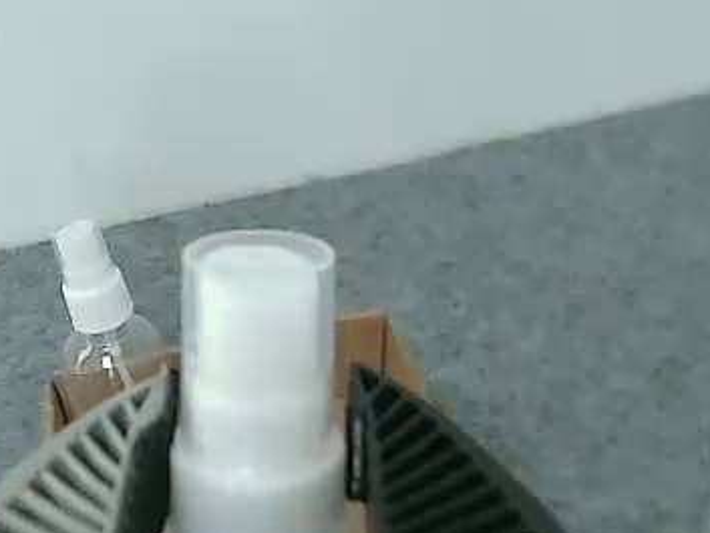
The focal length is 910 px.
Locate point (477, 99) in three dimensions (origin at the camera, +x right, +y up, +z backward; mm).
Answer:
(79, 108, -591)

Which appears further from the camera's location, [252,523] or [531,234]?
[531,234]

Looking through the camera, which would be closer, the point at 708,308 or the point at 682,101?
the point at 708,308

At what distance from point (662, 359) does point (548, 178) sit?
0.153 m

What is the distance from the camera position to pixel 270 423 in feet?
0.388

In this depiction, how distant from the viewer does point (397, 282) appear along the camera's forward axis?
0.513 metres

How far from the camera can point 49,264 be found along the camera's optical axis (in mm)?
511

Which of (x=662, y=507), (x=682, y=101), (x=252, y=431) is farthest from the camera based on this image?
(x=682, y=101)

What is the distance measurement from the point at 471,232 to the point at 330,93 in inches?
4.67

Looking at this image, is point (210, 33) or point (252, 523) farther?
point (210, 33)

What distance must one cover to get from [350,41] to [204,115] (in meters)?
0.096

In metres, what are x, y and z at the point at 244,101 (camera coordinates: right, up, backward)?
(-0.064, 0.096, -0.521)

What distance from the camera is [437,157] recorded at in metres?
0.602

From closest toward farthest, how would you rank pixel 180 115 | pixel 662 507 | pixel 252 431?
pixel 252 431 < pixel 662 507 < pixel 180 115

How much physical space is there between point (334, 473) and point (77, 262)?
0.717 feet

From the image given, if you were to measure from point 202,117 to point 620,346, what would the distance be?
26.1cm

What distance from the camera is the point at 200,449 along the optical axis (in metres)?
0.121

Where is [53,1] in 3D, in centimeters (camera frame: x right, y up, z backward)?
(-14.9, 13.2, -43.9)

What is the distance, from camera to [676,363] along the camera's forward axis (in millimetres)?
480

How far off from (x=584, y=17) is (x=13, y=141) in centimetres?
35.6

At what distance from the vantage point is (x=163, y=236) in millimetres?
532

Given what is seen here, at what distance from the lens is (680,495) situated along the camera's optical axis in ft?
1.382

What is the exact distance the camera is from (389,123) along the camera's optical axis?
57.5cm
